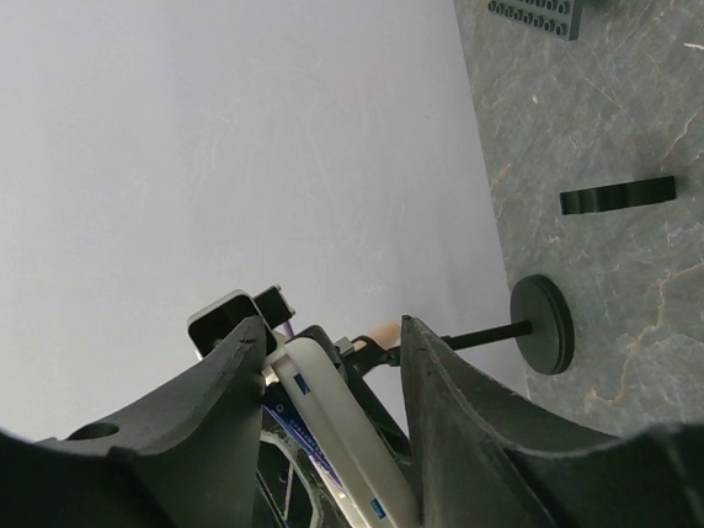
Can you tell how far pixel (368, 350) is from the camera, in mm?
584 mm
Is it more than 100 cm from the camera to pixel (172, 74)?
No
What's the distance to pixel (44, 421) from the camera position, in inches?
25.5 in
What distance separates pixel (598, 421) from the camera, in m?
0.539 m
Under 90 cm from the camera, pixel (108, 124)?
Yes
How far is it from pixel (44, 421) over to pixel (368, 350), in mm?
418 mm
